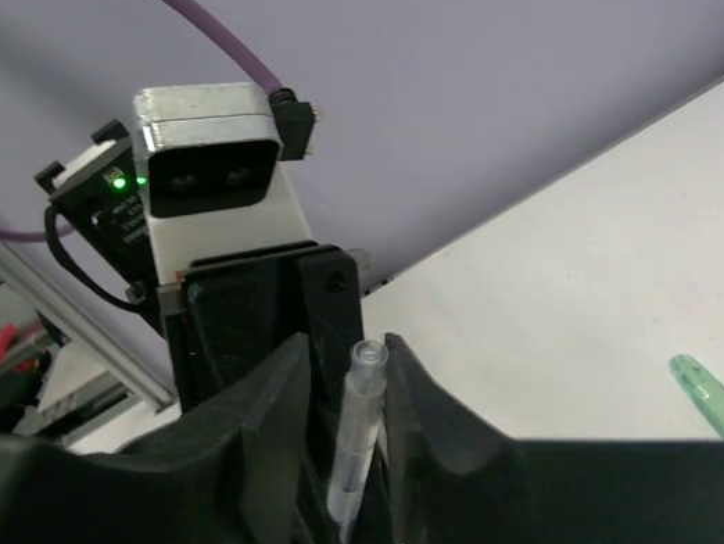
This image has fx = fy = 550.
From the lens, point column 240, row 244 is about 20.2 cm away.
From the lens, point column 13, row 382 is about 126.2 cm away.
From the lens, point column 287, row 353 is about 12.8 cm away.
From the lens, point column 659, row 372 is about 47.9 cm away.
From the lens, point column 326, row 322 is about 19.0 cm away.
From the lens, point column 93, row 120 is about 63.4 cm away.
